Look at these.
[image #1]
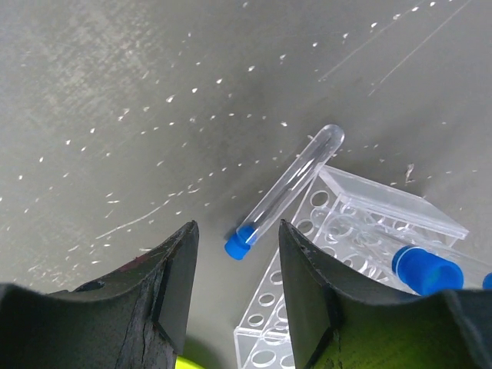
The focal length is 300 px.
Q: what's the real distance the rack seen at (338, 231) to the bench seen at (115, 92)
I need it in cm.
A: 12.1
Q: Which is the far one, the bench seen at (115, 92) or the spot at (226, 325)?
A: spot at (226, 325)
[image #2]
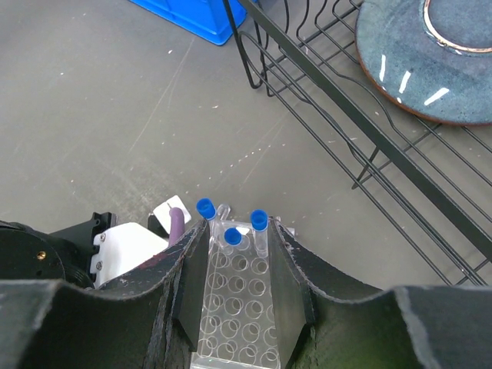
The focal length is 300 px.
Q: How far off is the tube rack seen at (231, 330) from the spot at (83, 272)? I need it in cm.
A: 15.1
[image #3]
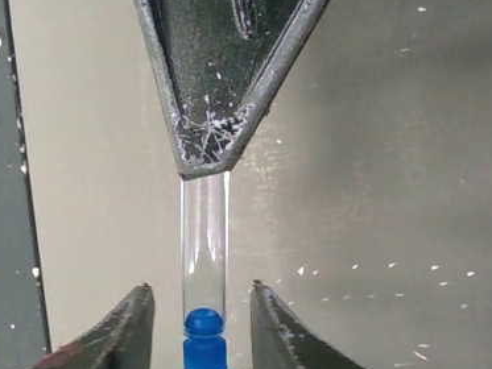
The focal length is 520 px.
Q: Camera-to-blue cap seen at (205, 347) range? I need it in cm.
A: 13.1
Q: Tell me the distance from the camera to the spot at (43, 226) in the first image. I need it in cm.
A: 15.4
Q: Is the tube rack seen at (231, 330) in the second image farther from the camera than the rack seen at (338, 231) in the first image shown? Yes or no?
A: yes
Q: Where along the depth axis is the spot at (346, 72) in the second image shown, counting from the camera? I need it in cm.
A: 35.0
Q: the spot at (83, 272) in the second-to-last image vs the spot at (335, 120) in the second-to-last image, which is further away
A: spot at (335, 120) in the second-to-last image
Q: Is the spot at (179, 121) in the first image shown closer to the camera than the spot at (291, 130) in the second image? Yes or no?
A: yes
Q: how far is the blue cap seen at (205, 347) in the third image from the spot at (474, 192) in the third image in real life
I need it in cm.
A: 12.3
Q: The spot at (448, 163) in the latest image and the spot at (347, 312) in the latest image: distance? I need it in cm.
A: 7.0
